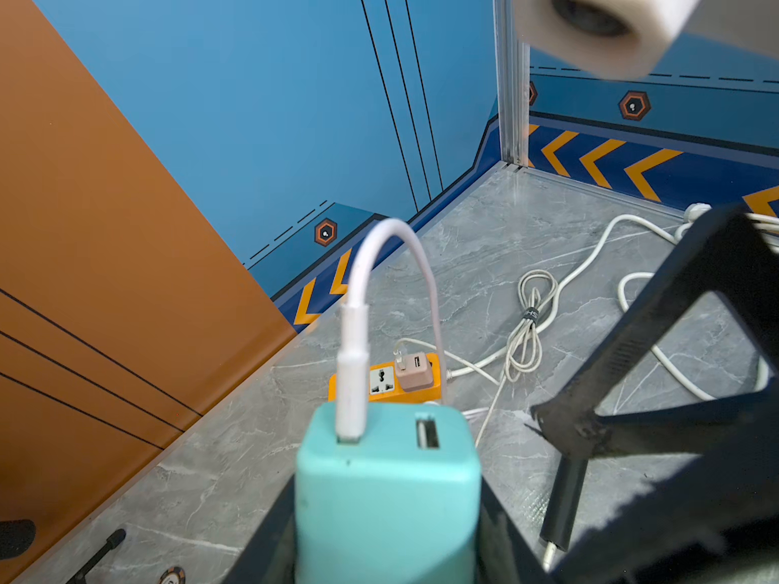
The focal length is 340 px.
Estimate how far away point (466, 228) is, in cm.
63.8
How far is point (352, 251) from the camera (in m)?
0.626
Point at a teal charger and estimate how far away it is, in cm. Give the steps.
Location: (385, 515)
Edges: (295, 503), (479, 503)
Span in pixels = 479 - 295 = 184 px
Actual span ~ 3.8 cm
Distance from the camera = focal length * actual span / span in pixels = 340 * 3.8 / 184 = 7.0 cm
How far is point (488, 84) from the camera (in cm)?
65.1
